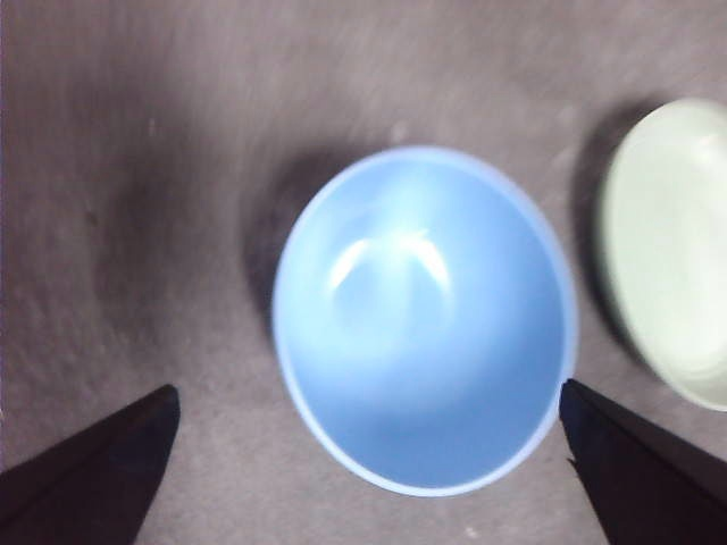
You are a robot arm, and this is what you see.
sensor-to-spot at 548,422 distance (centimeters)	22
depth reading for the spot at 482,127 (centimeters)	29
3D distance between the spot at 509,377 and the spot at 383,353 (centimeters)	6
